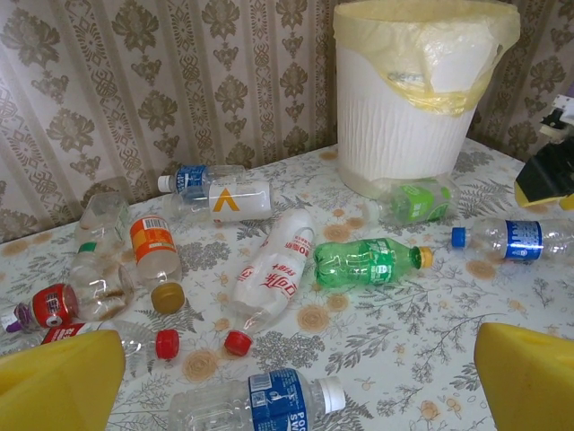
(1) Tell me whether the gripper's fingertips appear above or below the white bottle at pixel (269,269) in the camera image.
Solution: below
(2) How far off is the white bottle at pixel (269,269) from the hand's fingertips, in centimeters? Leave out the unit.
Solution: 37.3
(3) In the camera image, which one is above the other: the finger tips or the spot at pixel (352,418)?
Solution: the finger tips
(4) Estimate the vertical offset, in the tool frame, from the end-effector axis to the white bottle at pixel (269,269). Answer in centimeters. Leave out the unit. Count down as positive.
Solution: 19.4
